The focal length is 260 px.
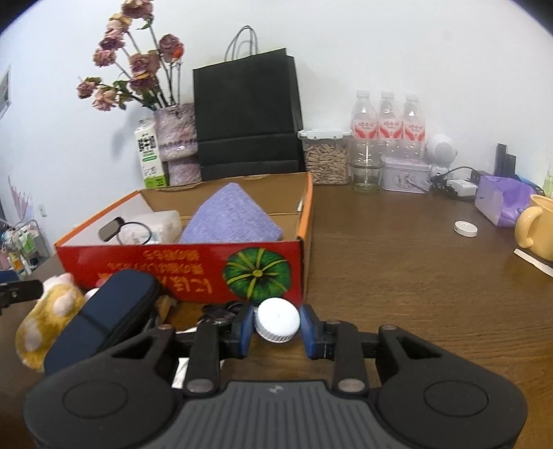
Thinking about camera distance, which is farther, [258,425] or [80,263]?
[80,263]

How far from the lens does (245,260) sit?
0.210m

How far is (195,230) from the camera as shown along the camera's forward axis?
11.52 inches

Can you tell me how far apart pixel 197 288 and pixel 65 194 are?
1.319m

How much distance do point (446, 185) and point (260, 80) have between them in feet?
1.617

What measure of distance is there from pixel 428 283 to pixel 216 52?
2.459 feet

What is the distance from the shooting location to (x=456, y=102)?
46.7cm

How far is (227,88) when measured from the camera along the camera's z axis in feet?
1.691

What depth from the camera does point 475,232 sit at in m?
0.307

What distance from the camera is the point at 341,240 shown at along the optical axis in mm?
341

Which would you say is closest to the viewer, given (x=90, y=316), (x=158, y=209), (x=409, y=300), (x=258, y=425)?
(x=258, y=425)

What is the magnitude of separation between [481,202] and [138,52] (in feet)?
3.489

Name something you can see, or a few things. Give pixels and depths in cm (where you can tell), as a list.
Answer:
- purple cloth pouch [230,219]: 30.0 cm
- yellow mug [535,230]
- dark blue case [103,317]: 16.8 cm
- red cardboard box [179,264]: 22.3 cm
- jar [325,156]: 54.3 cm
- white round cap [277,324]: 13.1 cm

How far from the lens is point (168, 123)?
0.570 metres

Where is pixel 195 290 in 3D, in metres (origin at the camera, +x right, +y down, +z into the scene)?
(-0.080, 0.040, 0.238)

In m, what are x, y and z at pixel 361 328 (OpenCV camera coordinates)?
(0.071, 0.068, 0.204)

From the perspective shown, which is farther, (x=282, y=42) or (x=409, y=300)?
(x=282, y=42)

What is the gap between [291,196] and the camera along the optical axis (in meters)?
0.413
